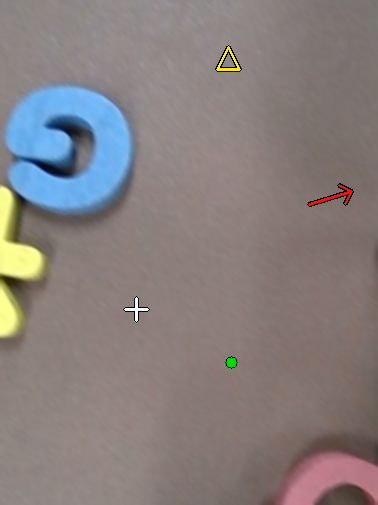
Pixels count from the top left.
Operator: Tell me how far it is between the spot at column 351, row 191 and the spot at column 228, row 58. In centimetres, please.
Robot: 5 cm
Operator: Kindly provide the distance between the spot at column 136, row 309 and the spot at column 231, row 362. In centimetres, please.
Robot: 3 cm
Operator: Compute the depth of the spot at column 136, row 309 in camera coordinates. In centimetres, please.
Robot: 16 cm
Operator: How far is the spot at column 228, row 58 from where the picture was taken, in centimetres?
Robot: 17 cm
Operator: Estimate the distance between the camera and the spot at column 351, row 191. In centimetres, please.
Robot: 16 cm
